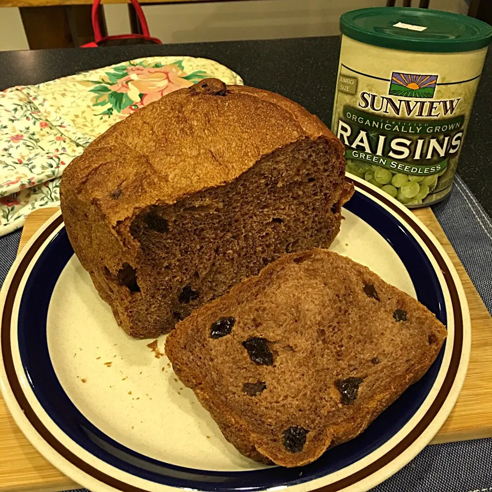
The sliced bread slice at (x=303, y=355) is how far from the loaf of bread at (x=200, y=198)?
About 9.6 centimeters, straight-line.

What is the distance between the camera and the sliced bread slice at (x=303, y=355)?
Roughly 35.7 centimeters.

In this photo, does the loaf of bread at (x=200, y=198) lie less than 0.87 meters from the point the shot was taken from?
Yes.

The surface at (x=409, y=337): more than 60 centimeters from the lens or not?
No.

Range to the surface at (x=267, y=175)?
Close to 38.4 centimeters.

